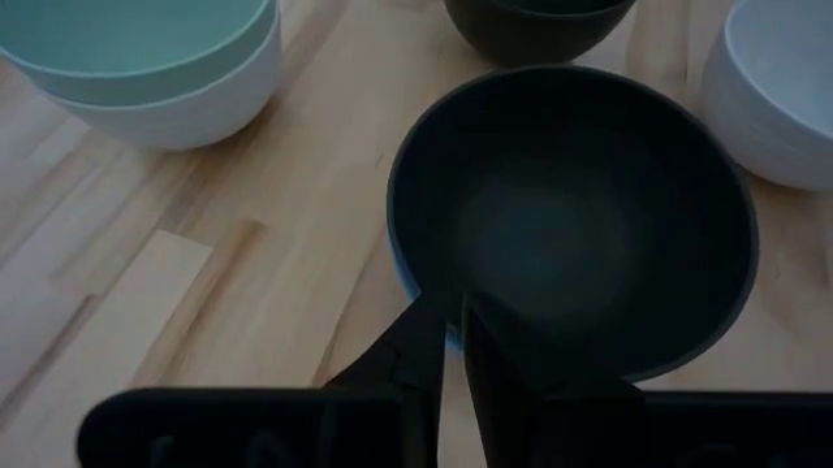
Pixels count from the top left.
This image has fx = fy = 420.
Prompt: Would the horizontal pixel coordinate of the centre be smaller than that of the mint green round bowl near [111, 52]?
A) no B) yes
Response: A

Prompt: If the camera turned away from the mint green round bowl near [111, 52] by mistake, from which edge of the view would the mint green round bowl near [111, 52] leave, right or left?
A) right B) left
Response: B

